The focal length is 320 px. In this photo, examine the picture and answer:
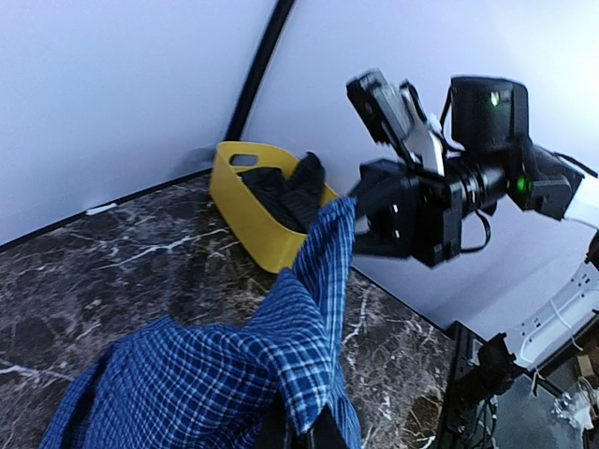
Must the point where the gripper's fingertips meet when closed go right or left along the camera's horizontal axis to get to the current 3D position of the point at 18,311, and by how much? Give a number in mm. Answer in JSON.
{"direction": "left", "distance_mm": 371}

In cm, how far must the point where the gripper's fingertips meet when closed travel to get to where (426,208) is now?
17.5

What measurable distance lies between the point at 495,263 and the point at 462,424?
1.134 feet

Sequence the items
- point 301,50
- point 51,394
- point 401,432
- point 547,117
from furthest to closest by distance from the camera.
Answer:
1. point 301,50
2. point 547,117
3. point 401,432
4. point 51,394

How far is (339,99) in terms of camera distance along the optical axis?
0.66 metres

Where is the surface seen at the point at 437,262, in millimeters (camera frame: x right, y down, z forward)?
(109, 27, 222)

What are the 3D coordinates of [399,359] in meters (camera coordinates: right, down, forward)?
(0.195, 0.242, 0.524)

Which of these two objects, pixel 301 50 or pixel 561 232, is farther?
pixel 301 50

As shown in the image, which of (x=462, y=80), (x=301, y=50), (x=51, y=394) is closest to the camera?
(x=462, y=80)

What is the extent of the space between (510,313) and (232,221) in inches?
26.01

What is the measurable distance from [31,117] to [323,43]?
0.58 metres

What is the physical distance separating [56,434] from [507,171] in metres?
0.52

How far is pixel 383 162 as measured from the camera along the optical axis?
26.4 centimetres

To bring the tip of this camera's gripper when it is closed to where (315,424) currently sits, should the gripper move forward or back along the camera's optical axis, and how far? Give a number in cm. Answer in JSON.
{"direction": "back", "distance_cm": 2.5}

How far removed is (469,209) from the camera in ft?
0.80

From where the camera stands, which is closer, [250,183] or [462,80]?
[462,80]

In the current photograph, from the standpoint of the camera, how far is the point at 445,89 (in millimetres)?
540

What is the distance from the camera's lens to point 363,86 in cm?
19.5

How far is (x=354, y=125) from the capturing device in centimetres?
66.3

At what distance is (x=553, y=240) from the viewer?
0.52 metres

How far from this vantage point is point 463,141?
9.54 inches

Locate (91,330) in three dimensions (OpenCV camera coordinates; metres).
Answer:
(-0.265, 0.139, 0.352)

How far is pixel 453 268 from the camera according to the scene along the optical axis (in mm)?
655

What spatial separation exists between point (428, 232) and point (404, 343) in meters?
0.42

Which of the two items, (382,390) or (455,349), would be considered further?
(455,349)

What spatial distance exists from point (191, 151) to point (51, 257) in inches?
16.26

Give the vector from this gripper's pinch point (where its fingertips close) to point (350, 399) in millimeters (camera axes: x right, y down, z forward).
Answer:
(86, 206, 334)
